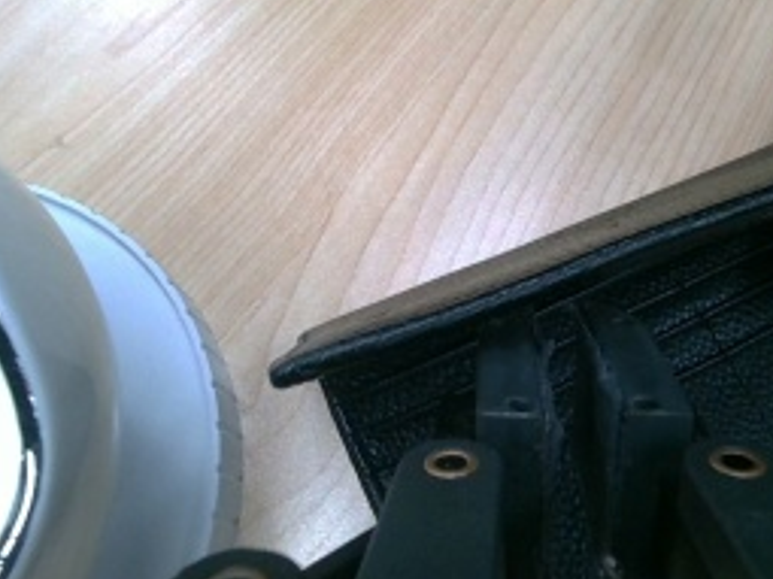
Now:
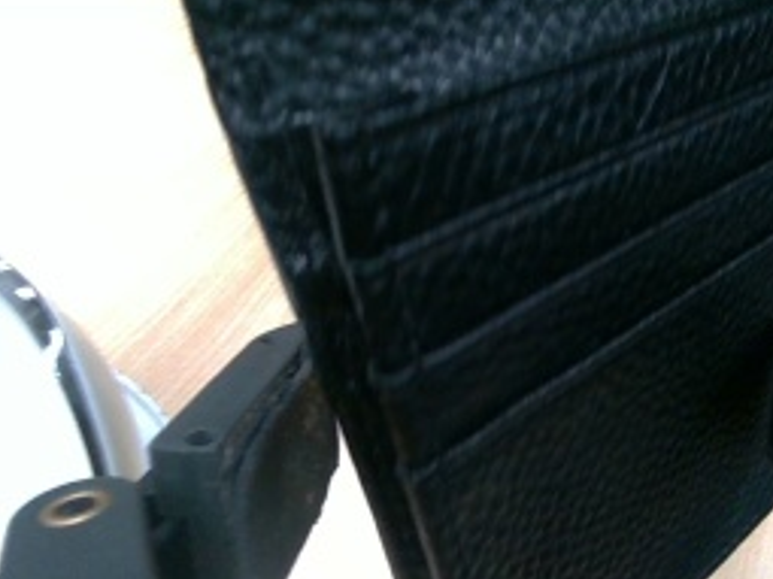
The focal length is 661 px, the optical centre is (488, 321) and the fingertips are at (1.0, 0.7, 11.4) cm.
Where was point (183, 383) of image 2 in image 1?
[196, 244]
